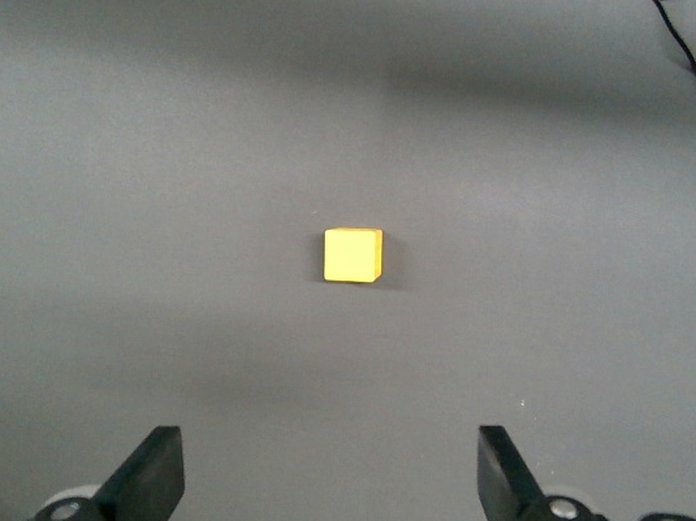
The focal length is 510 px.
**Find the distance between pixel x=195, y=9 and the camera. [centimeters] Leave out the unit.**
52.8

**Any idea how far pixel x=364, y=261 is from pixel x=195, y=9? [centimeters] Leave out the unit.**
32.0

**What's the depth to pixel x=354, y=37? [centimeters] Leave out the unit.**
51.7

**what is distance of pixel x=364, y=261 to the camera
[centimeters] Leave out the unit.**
49.0

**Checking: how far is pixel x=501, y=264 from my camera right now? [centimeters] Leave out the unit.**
52.8

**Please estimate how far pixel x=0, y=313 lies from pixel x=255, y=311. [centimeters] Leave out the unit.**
30.3

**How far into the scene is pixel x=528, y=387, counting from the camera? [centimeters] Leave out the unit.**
53.9

